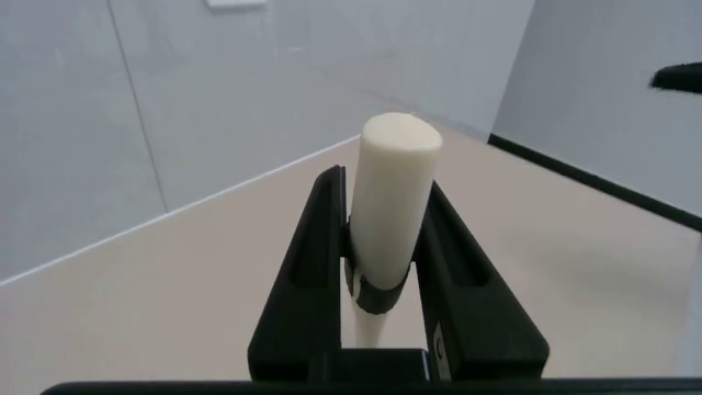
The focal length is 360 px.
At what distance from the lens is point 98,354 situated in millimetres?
317
